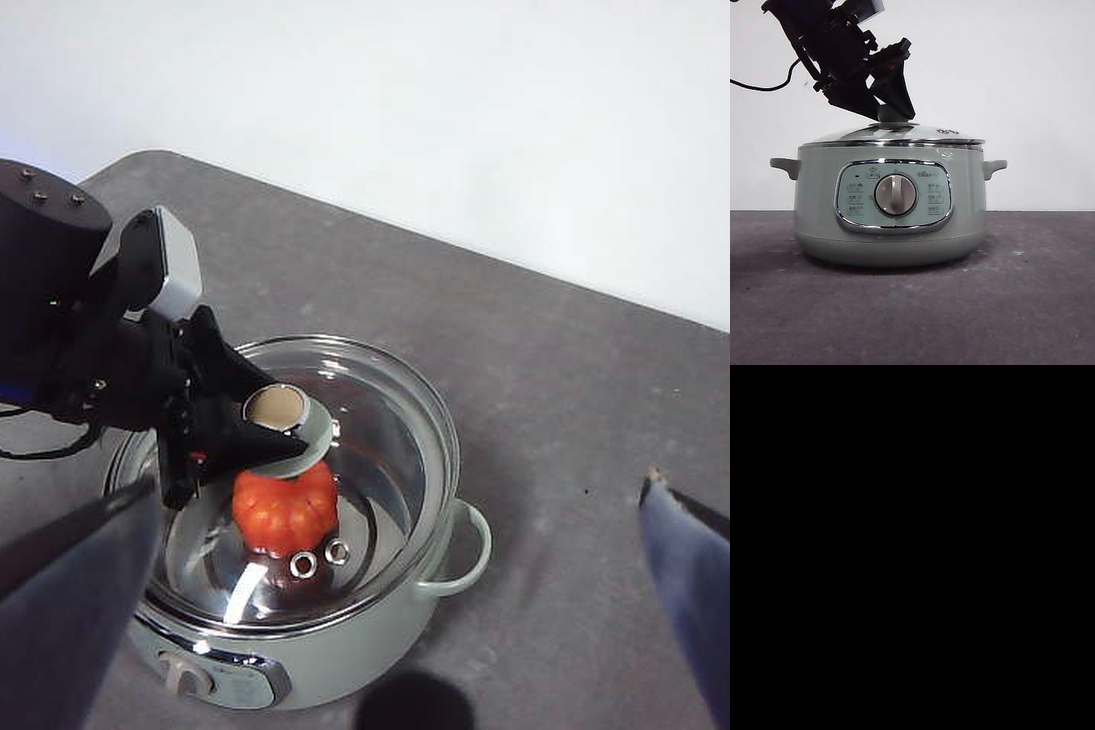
From the fingertips, how would one move along the gripper's axes to arrive at the pumpkin at <286, 510>?
82 millimeters to the left, 201 millimeters down and 301 millimeters forward
